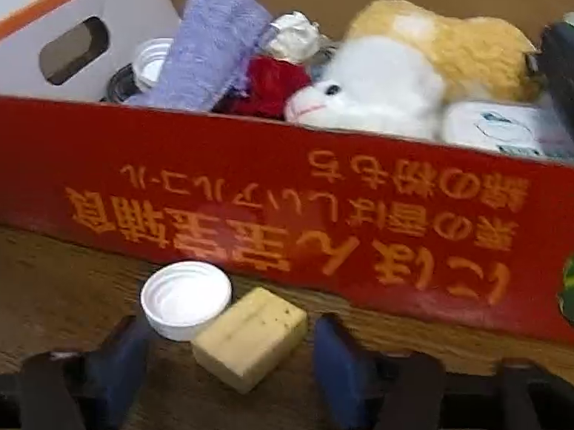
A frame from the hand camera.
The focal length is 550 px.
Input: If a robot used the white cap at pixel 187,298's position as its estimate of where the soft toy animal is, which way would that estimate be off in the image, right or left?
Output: left
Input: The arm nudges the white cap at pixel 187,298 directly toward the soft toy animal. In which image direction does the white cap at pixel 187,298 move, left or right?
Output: right
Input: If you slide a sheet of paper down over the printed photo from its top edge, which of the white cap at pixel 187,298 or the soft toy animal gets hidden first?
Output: the soft toy animal
